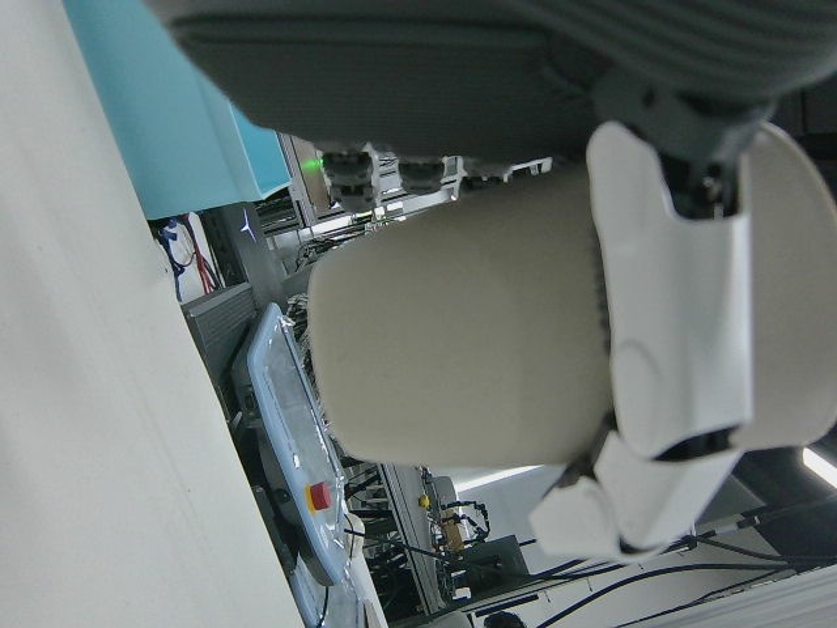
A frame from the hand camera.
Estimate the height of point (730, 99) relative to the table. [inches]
approx. 9.2 inches
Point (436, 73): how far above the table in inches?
approx. 8.1 inches
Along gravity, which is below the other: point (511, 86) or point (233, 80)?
point (233, 80)
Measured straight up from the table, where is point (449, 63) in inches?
approx. 8.1 inches
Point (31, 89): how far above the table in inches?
approx. 0.0 inches
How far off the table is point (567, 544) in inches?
approx. 8.2 inches
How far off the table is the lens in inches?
approx. 7.7 inches
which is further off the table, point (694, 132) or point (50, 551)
point (694, 132)
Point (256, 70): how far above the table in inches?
approx. 7.2 inches
